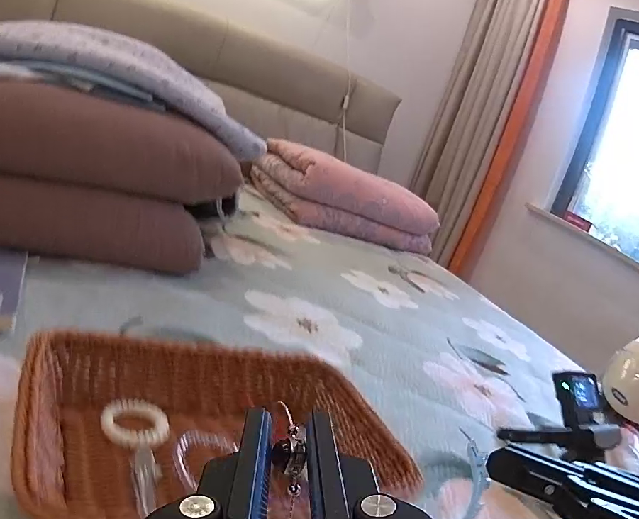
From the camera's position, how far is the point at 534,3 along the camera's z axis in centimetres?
190.1

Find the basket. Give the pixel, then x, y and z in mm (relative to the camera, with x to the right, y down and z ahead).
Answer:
(66, 360), at (-203, 77, 302)

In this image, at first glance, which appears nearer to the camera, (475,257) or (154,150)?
(154,150)

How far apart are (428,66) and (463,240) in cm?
100.6

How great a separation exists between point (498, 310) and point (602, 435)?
927 millimetres

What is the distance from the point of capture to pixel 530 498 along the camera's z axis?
42.7 cm

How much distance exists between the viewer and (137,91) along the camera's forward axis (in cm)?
60.6

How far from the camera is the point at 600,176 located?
182.4cm

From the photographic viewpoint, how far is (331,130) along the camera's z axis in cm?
195.9

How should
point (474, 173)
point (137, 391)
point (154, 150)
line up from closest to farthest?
point (137, 391)
point (154, 150)
point (474, 173)

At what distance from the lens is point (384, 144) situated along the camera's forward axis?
2.300m

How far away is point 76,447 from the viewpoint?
263mm

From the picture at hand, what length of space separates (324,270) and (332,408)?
0.599 meters

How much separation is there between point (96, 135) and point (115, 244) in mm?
160

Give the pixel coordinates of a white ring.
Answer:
[135, 424]

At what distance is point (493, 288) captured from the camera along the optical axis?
212.3 cm

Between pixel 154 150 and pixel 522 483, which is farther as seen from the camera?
pixel 154 150

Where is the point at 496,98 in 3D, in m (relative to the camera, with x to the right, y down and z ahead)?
(0.936, -0.863, 2.074)

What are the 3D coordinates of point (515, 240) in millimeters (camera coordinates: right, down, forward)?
(996, -117, 2067)
